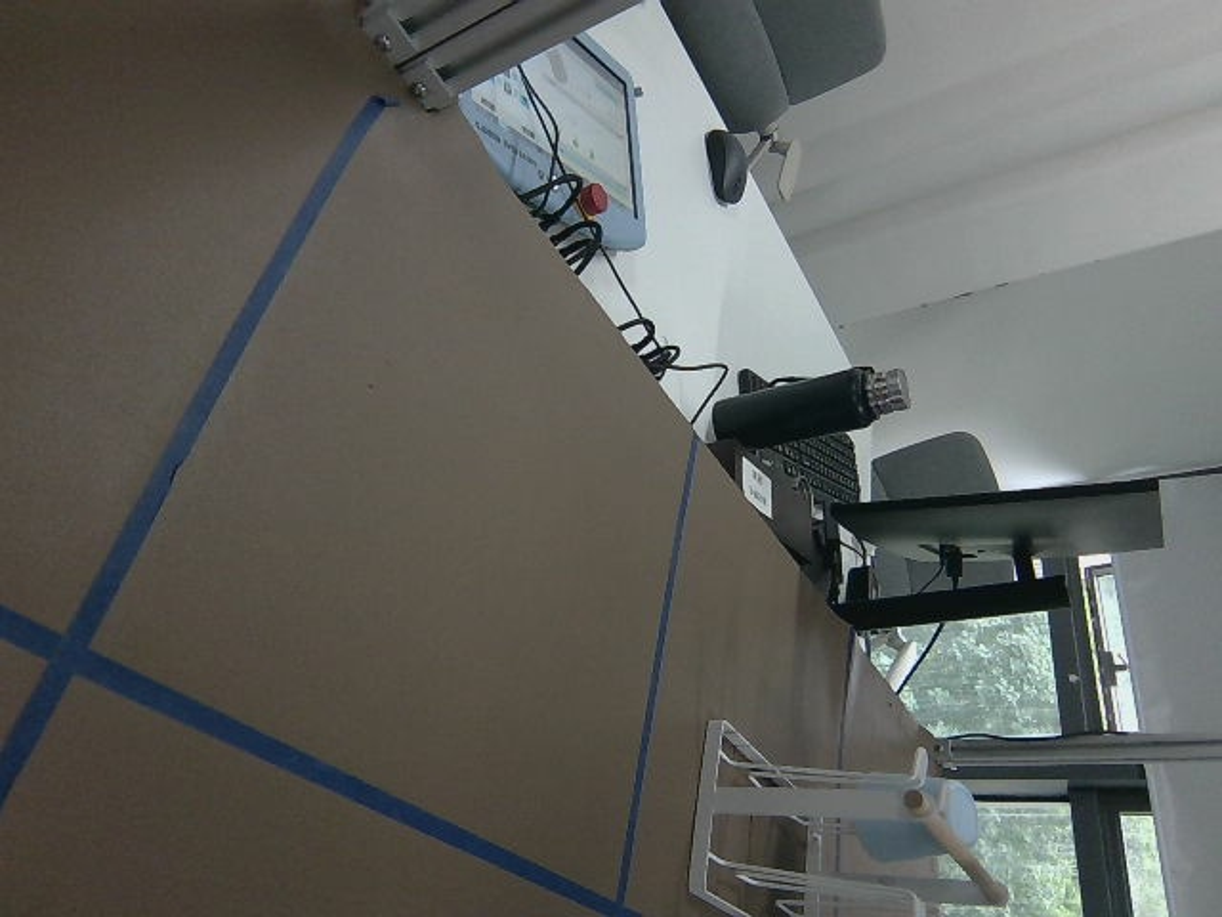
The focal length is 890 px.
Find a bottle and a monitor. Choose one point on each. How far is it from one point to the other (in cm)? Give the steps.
Bottle: at (837, 402), depth ≈ 101.2 cm
Monitor: at (579, 81), depth ≈ 88.9 cm
Gap in the image plane ≈ 42.6 cm
Depth gap = 101.2 − 88.9 = 12.3 cm
Distance = √(gap in the image plane² + depth gap²) = √(42.6² + 12.3²) = 44.3 cm
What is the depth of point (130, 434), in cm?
35.4
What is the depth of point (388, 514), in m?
0.465
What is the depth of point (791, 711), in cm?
87.2
